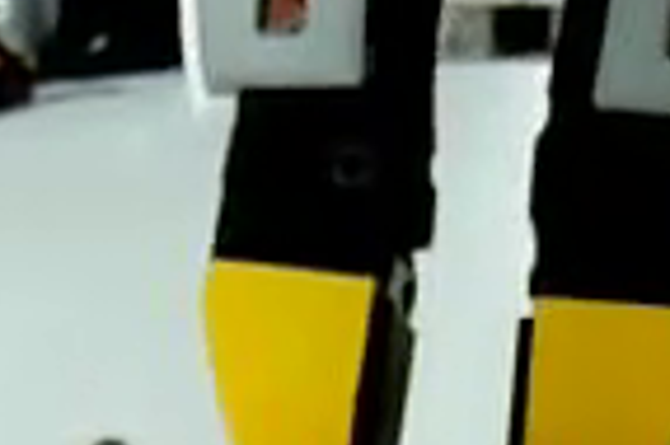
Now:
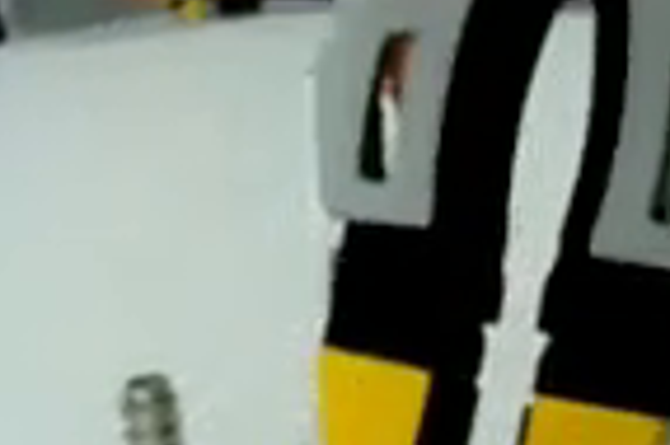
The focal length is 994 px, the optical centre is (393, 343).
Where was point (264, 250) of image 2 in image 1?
[42, 391]
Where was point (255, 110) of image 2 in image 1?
[28, 217]
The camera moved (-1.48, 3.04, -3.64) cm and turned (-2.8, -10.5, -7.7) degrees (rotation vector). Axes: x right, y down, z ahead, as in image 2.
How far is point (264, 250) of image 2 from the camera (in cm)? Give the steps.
Same point in image 1: (42, 391)
Lens distortion: too large to triangulate
Depth by eye ≈ 49.8 cm
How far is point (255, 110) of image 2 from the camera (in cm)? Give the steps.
Same point in image 1: (28, 217)
Lens distortion: too large to triangulate
Depth by eye ≈ 81.4 cm
